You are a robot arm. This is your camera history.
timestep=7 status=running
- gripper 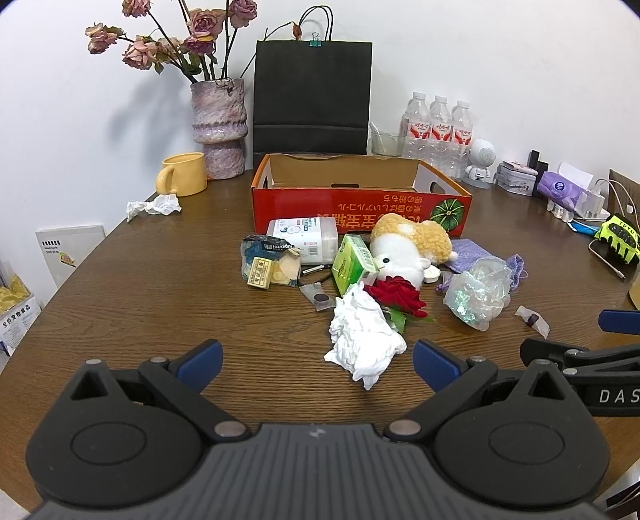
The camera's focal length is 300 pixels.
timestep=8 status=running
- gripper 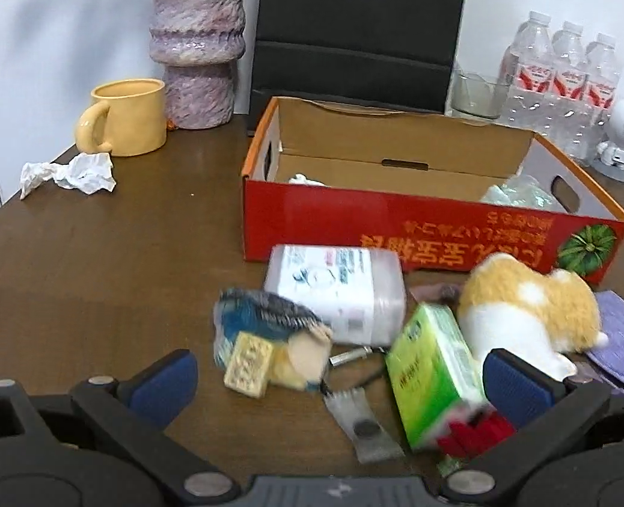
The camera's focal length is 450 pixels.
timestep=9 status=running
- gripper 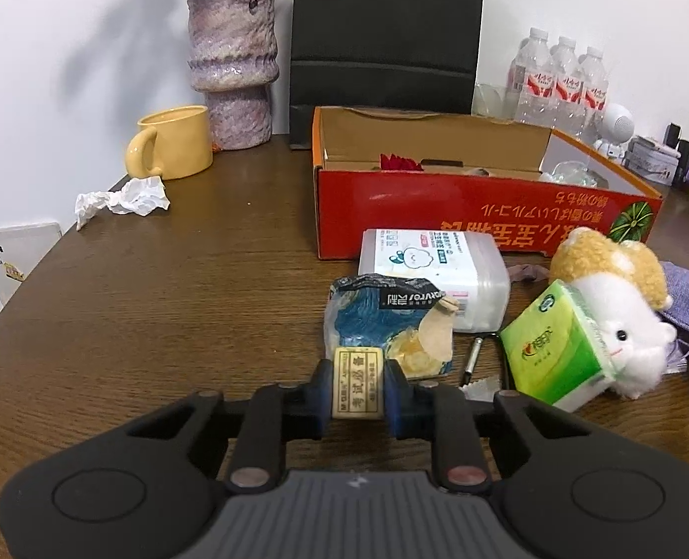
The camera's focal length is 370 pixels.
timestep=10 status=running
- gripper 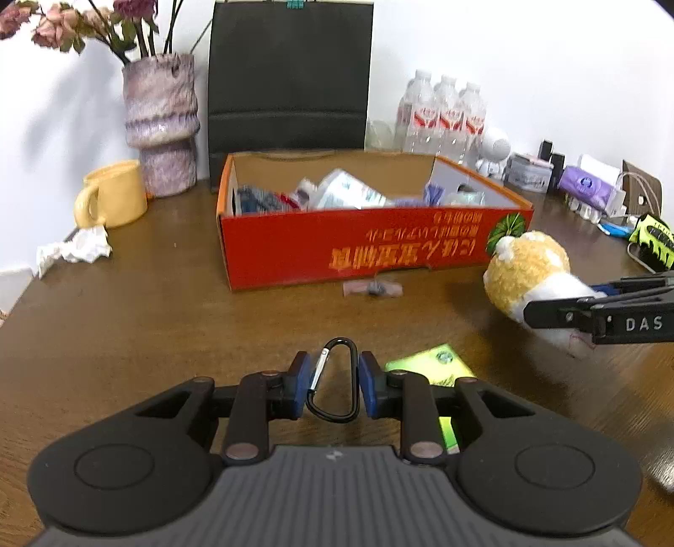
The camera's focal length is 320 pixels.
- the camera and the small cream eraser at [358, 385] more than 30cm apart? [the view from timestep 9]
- no
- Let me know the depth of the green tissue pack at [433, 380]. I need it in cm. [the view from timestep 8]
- ~21.4cm
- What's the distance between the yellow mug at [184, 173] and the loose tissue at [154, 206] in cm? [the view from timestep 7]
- ~10.1cm
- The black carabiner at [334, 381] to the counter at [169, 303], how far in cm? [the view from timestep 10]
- ~16.0cm
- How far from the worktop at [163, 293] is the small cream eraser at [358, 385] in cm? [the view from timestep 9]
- ~17.4cm
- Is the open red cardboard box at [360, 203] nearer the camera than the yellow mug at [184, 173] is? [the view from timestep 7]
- yes
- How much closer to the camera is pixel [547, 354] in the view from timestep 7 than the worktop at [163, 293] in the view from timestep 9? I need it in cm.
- 11.2cm
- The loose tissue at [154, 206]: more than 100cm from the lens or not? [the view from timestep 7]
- no
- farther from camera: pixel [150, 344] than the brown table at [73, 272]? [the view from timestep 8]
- no
